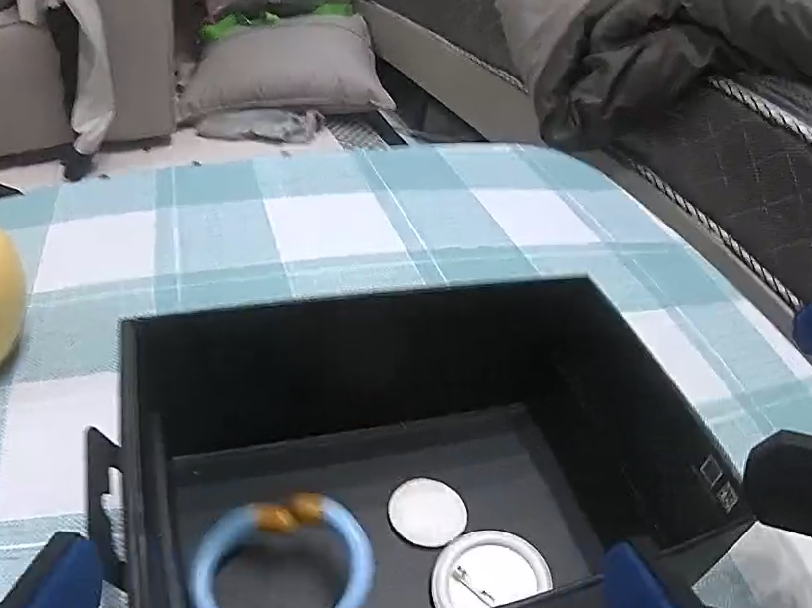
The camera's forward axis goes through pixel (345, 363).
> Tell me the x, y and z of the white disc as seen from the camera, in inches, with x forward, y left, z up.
(8.8, -1.2, -2.0)
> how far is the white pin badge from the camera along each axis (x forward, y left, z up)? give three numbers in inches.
(8.1, -2.0, -2.7)
